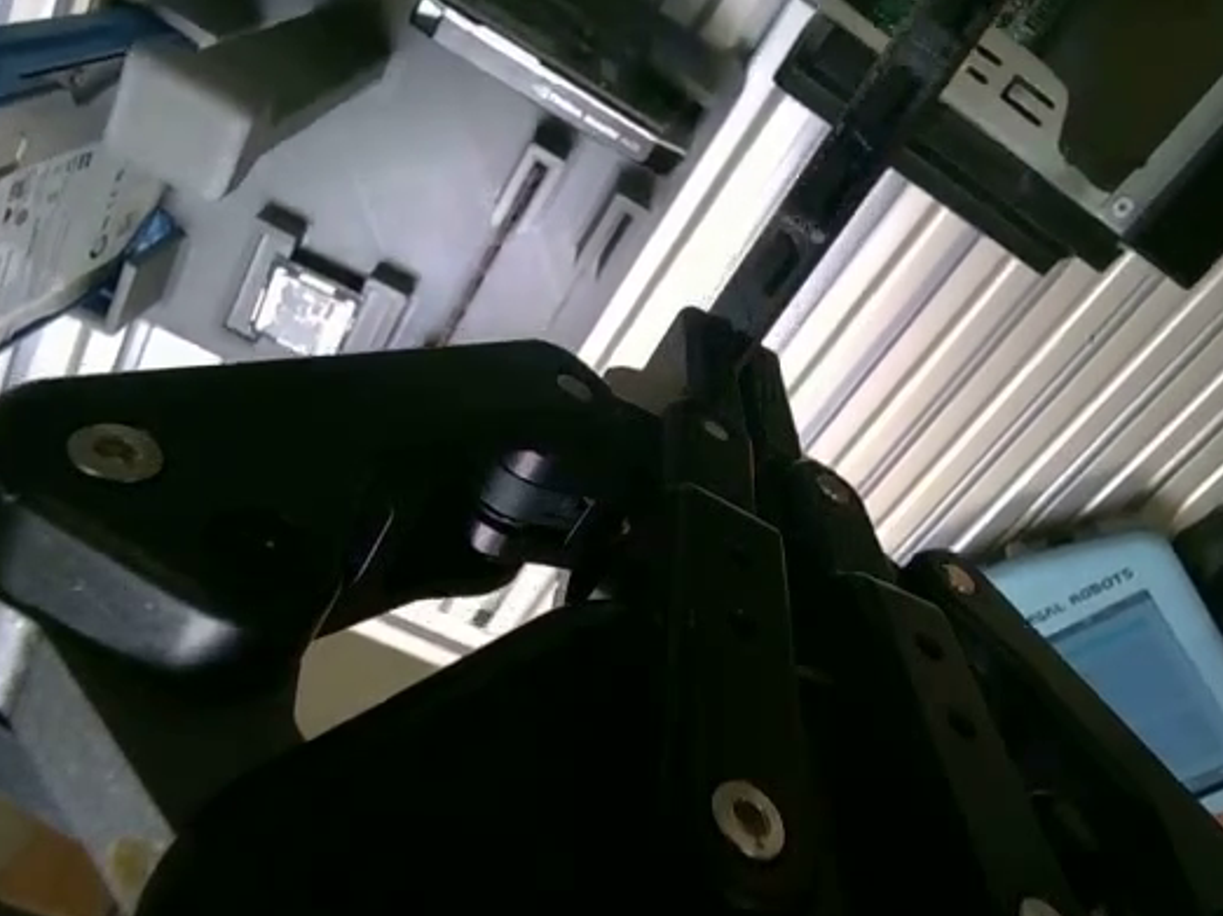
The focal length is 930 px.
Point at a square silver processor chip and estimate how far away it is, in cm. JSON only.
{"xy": [303, 310], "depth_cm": 36.8}
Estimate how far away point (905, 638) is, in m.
0.09
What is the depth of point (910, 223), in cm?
37.4
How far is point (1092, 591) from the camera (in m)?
0.43
